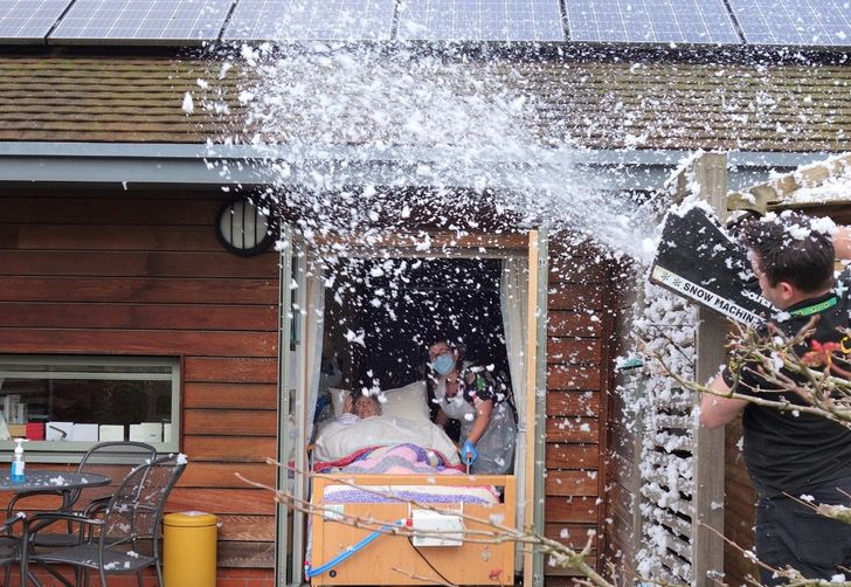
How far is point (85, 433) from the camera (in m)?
6.35
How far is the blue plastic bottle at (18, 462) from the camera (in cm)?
545.7
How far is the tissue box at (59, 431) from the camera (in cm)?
634.8
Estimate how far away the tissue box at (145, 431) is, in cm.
633.2
